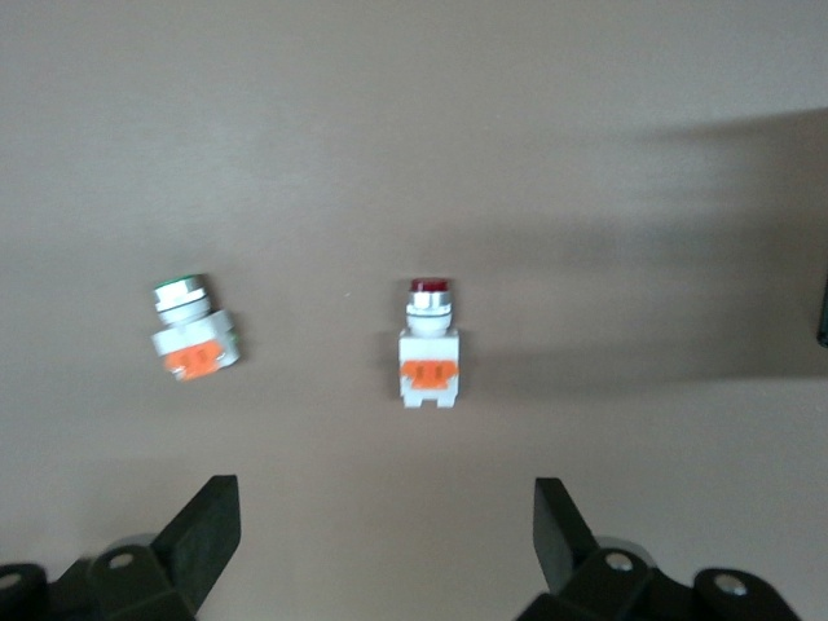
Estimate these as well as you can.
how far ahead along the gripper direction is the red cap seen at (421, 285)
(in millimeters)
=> 159
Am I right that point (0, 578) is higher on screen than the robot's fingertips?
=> no
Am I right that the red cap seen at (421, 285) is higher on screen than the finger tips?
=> yes
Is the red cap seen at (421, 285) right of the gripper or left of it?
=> right
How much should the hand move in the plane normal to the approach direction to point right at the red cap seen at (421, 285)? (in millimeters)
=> 12 to the right, then 68 up
